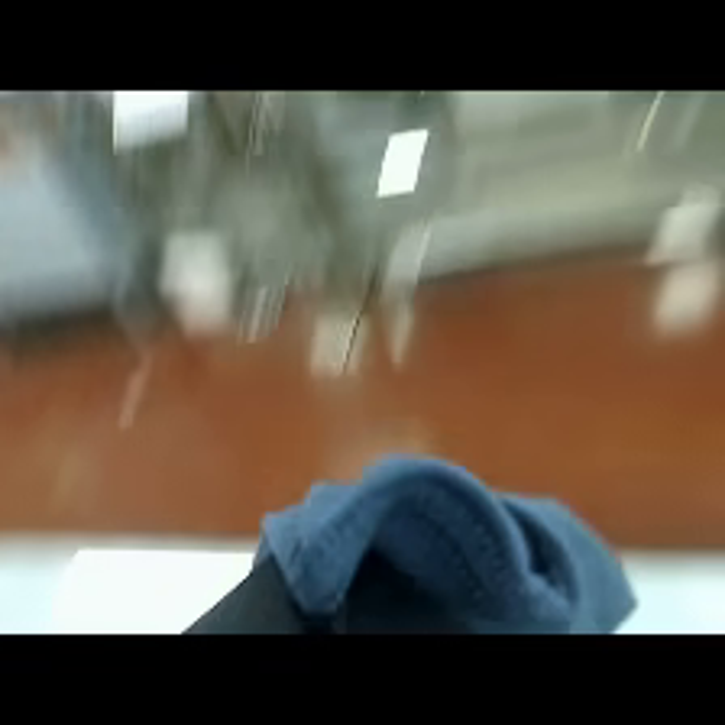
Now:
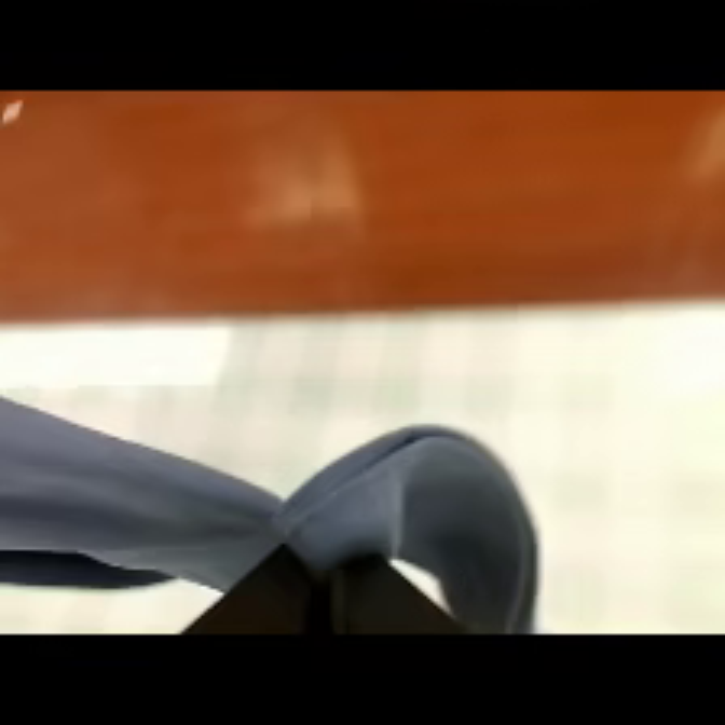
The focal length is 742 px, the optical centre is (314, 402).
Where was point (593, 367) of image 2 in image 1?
out of view
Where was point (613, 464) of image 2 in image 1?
out of view
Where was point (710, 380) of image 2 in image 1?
out of view
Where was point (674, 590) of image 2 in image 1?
out of view
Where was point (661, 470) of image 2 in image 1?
out of view
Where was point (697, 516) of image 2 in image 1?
out of view
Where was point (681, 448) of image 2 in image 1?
out of view
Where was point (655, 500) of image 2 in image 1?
out of view
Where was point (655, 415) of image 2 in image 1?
out of view
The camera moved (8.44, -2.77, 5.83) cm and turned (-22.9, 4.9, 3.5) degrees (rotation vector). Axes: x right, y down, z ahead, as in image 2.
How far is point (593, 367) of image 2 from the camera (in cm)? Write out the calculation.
Same point in image 1: out of view, so can't triangulate
Estimated depth ≈ 58.1 cm
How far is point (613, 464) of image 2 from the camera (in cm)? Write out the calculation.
Same point in image 1: out of view, so can't triangulate
Estimated depth ≈ 54.4 cm
